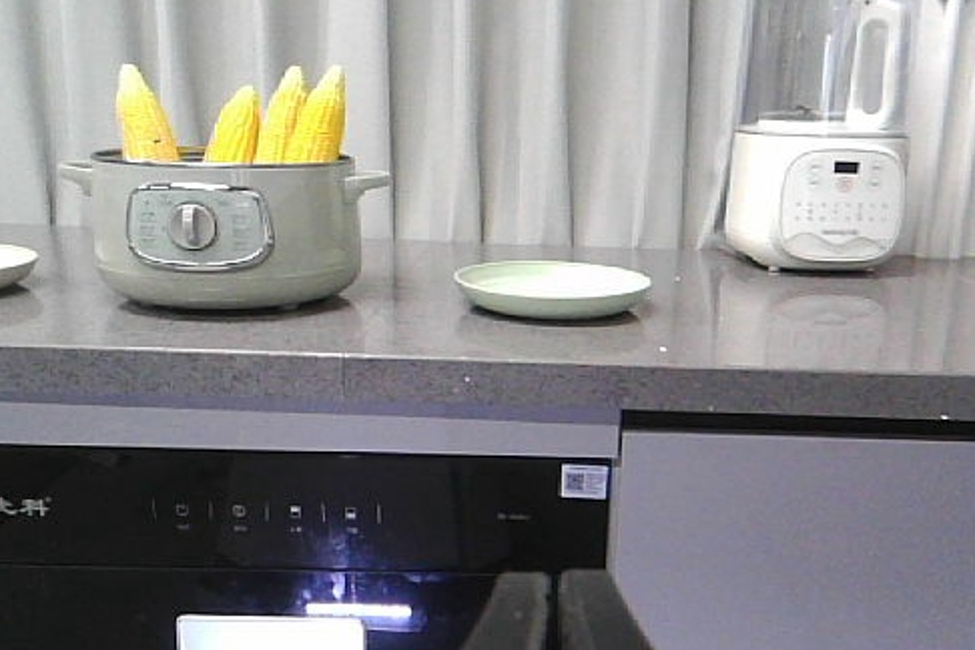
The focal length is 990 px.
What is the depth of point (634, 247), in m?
1.410
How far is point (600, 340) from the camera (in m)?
0.875
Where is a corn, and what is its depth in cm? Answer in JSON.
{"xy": [145, 125], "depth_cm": 94.9}
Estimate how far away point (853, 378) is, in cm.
80.7
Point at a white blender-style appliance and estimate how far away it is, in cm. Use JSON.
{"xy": [819, 141], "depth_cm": 117.8}
